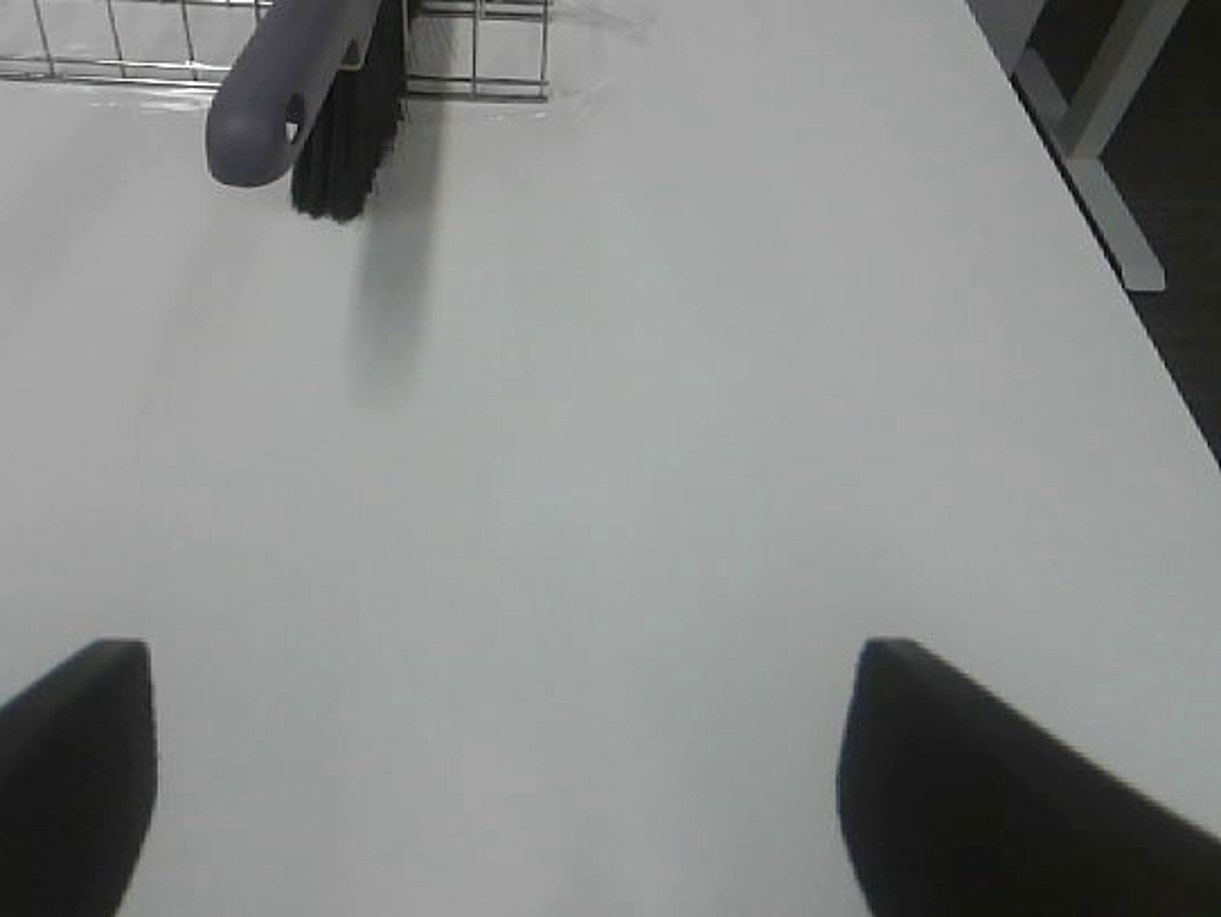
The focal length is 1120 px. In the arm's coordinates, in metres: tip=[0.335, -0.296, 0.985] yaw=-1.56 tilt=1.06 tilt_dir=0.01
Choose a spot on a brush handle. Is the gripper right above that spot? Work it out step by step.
Brush handle: pixel (316, 28)
Going straight down, the gripper lands: below the image
Offset right in the image ≈ -0.059 m
Offset up in the image ≈ 0.307 m
Image right, in the arm's axes = (cos(yaw), sin(yaw)) = (cos(-1.56), sin(-1.56)) = (0.011, -1.000)
Image up, in the arm's axes = (-sin(yaw), cos(yaw)) = (1.000, 0.011)
Move = offset right × image right + offset up × image up = -0.059 × (0.011, -1.000) + 0.307 × (1.000, 0.011) = (0.306, 0.062) m
Target = tip + move = (0.335, -0.296) + (0.306, 0.062) = (0.641, -0.234) m
Length of the move = √(0.306² + 0.062²) = 0.312 m
Lined up (within 0.02 m)? 0.312 ≥ 0.02, so no
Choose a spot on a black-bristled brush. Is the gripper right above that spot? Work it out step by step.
Black-bristled brush: pixel (312, 95)
Going straight down, the gripper lands: below the image
Offset right in the image ≈ -0.059 m
Offset up in the image ≈ 0.278 m
Image right, in the arm's axes = (cos(yaw), sin(yaw)) = (cos(-1.56), sin(-1.56)) = (0.011, -1.000)
Image up, in the arm's axes = (-sin(yaw), cos(yaw)) = (1.000, 0.011)
Move = offset right × image right + offset up × image up = -0.059 × (0.011, -1.000) + 0.278 × (1.000, 0.011) = (0.277, 0.062) m
Target = tip + move = (0.335, -0.296) + (0.277, 0.062) = (0.612, -0.234) m
Length of the move = √(0.277² + 0.062²) = 0.284 m
Lined up (within 0.02 m)? 0.284 ≥ 0.02, so no
